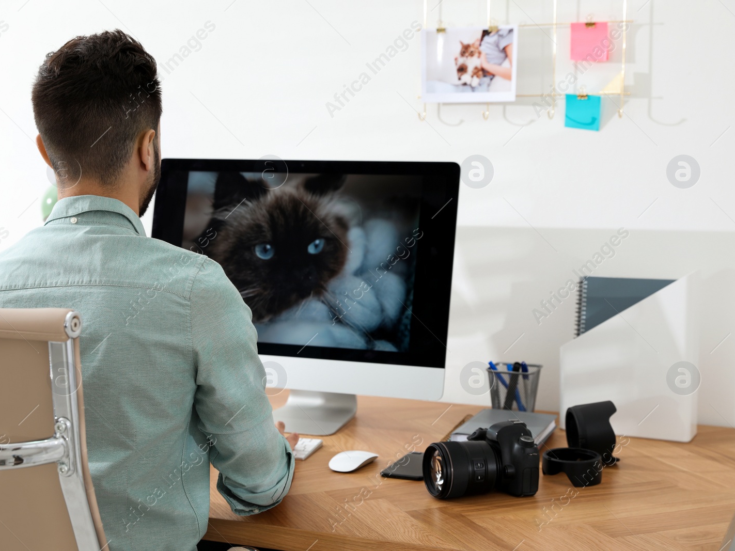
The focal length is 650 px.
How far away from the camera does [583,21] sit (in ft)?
4.68

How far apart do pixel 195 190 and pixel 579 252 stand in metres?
0.86

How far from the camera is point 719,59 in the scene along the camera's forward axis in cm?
136

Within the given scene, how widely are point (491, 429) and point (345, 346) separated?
1.10 feet

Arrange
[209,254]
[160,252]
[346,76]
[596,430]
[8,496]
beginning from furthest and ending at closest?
[346,76]
[209,254]
[596,430]
[160,252]
[8,496]

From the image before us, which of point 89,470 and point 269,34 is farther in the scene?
point 269,34

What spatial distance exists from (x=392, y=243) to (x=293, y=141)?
582mm

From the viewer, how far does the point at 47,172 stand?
1.87m

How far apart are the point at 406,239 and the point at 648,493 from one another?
1.91 ft

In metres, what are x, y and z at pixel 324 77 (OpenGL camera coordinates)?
(-0.11, 0.50, -1.64)

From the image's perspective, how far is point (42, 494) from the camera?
2.19ft

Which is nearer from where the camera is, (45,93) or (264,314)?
(45,93)

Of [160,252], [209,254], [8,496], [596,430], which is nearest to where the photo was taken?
[8,496]

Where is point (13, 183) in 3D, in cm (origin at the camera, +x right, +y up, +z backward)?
(-102, 27, -190)

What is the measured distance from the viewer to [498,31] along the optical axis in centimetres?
146

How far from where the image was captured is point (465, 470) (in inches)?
37.4

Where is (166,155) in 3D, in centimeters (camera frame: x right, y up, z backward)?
(-56, 33, -180)

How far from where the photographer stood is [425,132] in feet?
5.17

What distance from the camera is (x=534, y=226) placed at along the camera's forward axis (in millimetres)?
1512

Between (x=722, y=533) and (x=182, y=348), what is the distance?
74 cm

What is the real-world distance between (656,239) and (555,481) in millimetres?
650

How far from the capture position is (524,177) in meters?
1.51

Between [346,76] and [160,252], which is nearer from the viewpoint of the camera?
[160,252]
